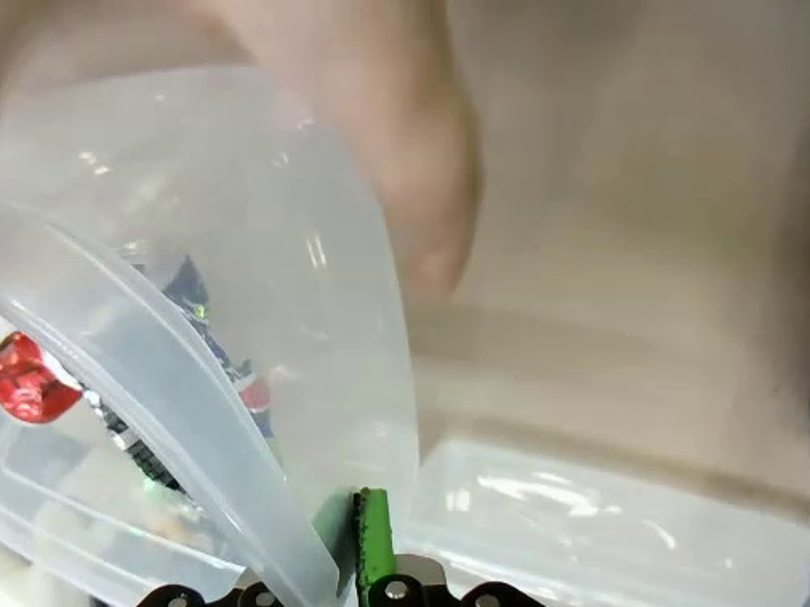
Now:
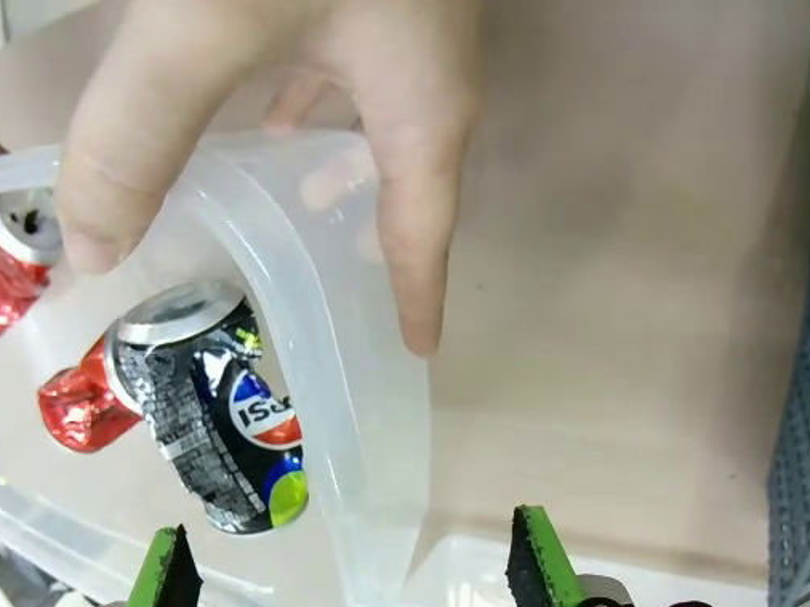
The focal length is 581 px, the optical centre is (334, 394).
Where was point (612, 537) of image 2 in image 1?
[632, 449]
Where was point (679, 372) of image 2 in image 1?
[724, 260]
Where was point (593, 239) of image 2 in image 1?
[629, 92]
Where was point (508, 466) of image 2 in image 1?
[517, 361]
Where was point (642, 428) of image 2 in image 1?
[677, 324]
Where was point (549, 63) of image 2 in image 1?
out of view
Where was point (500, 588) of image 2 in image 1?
[502, 500]
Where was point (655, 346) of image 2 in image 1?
[698, 227]
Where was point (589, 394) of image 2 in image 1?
[617, 279]
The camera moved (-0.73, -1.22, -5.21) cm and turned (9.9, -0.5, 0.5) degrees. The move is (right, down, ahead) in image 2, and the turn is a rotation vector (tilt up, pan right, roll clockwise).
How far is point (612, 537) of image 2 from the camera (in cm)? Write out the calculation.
In image 1: (632, 449)
Lens distortion: too large to triangulate
Depth by eye: about 35.0 cm
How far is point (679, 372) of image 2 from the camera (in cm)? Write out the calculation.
In image 1: (724, 260)
Lens distortion: too large to triangulate
Depth by eye: about 27.3 cm
